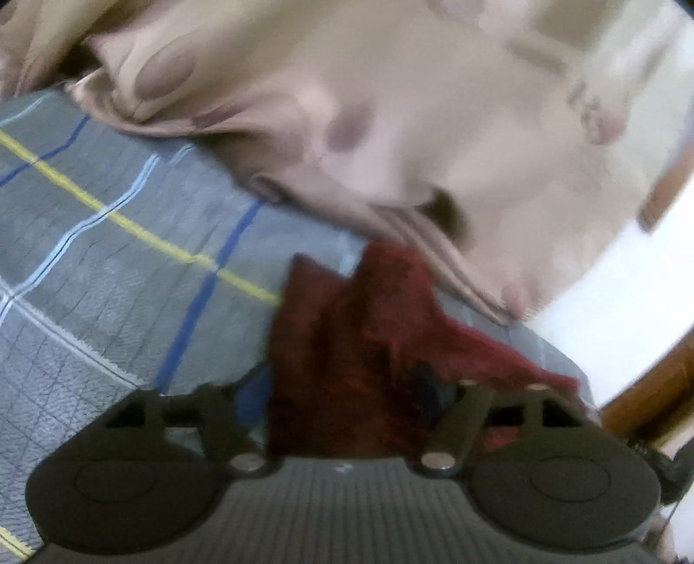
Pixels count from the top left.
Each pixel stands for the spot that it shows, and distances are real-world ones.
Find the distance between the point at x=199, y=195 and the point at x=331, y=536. I get 26.8 centimetres.
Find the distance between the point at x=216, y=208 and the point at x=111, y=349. I get 15.4 centimetres.
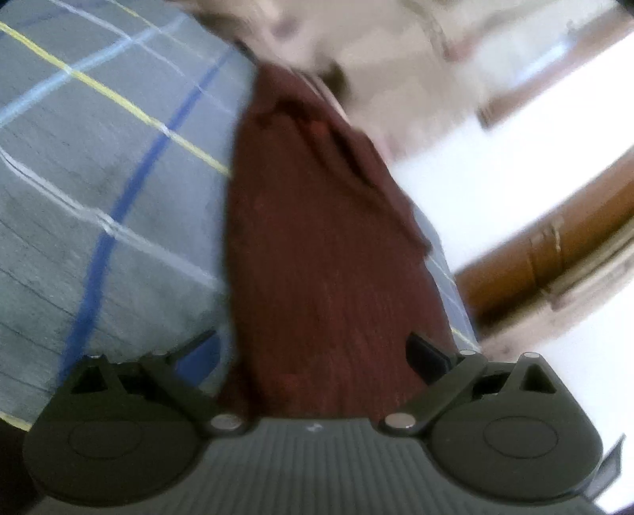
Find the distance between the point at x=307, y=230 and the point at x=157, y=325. I get 15.9 centimetres.
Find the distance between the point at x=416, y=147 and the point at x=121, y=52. I get 66.5 centimetres.
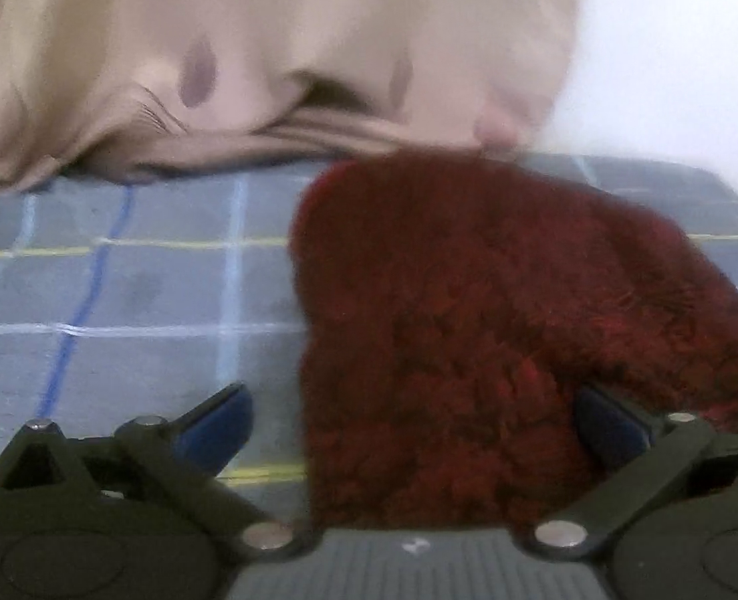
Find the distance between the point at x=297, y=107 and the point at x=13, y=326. I get 36.5 centimetres.
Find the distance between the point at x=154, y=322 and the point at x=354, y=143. I get 31.5 centimetres.
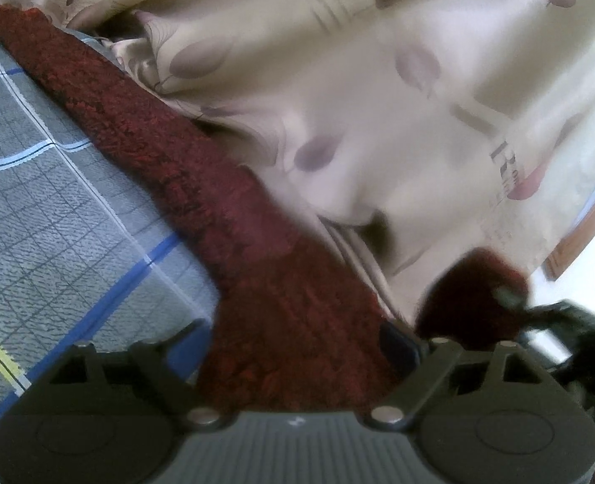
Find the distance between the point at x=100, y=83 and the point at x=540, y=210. I get 68.5 centimetres.
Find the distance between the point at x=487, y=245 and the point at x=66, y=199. I get 59.7 centimetres.
